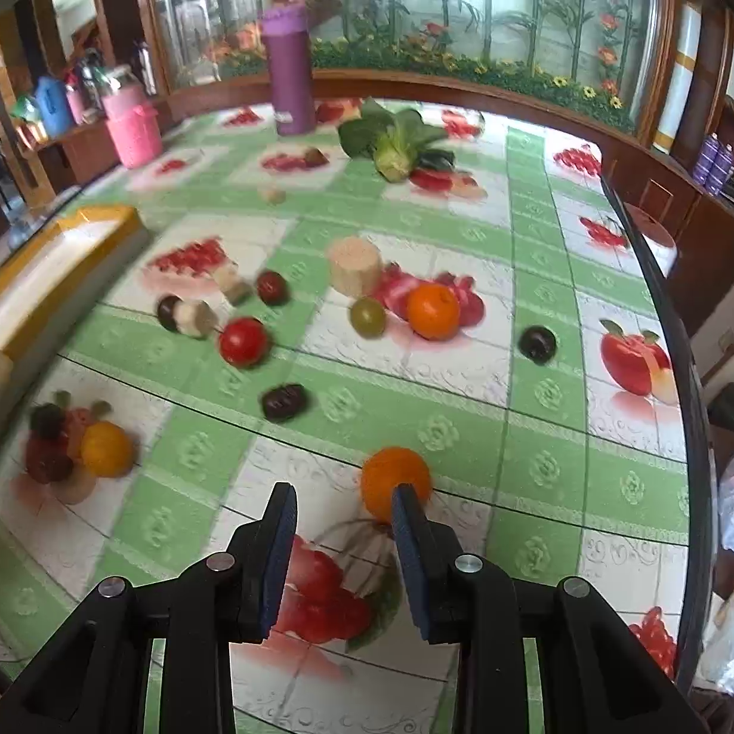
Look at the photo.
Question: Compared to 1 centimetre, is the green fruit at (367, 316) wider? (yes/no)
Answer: yes

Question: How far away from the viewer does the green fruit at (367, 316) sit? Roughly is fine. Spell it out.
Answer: twenty-two centimetres

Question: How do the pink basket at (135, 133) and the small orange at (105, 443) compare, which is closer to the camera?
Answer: the small orange

